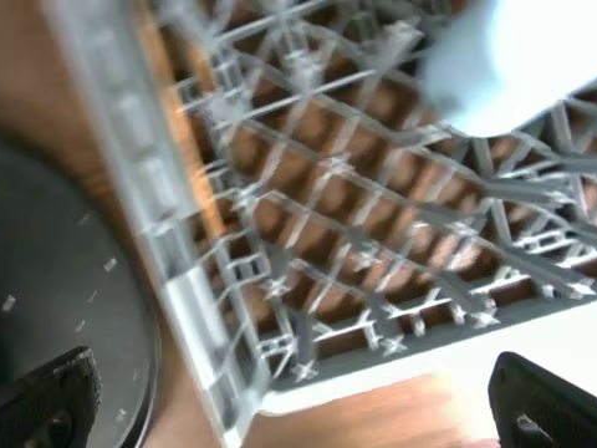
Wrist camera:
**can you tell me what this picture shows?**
a close, slightly blurry view of a grey plastic lattice basket with a pale blue cup in it, on a brown wood-look surface next to a dark round object, with black gripper tips at the bottom corners.

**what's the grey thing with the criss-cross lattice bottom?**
basket

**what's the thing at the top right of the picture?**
a pale blue cup

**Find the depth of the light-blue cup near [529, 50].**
About 6.7 in from the camera.

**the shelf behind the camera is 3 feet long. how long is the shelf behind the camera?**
3 feet

